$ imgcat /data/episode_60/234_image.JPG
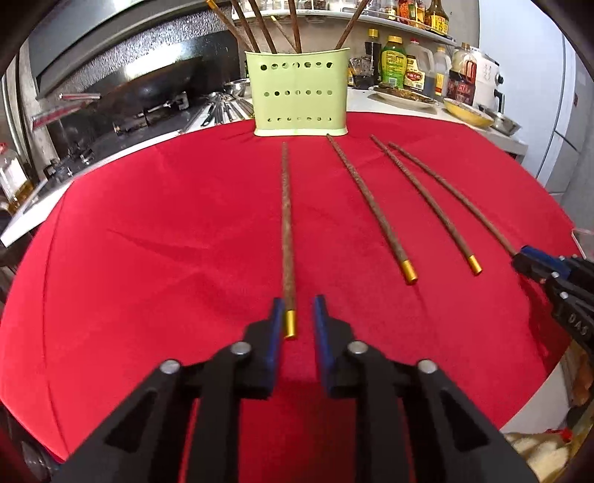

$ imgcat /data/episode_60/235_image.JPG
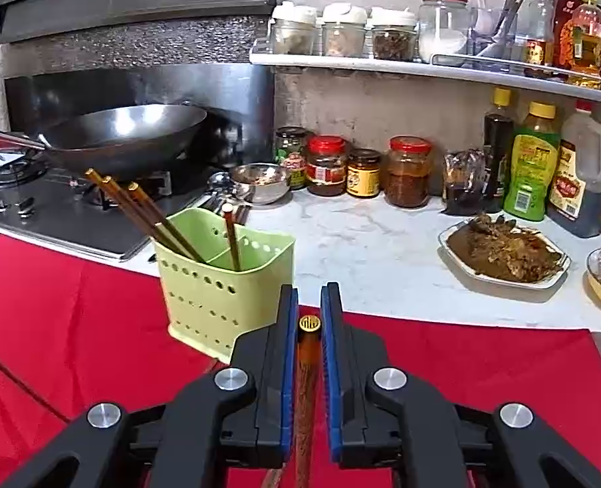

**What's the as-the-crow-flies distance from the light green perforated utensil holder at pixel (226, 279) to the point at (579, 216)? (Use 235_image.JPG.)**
69.3 cm.

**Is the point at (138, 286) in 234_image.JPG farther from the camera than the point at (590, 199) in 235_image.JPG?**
No.

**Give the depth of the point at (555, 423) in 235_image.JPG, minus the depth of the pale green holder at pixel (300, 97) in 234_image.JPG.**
7.3 cm.

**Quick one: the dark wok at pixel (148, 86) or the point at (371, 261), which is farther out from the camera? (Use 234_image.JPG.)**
The dark wok at pixel (148, 86).

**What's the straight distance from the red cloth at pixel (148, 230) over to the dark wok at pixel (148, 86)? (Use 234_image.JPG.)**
43.1 cm.

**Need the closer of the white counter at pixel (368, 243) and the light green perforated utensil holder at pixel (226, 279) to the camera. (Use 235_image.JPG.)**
The light green perforated utensil holder.

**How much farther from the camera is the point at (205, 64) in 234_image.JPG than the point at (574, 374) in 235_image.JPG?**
15.6 cm.

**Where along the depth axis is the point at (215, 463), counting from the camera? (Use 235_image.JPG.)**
5.7 cm.

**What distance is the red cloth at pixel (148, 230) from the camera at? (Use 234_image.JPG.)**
18.6 cm.

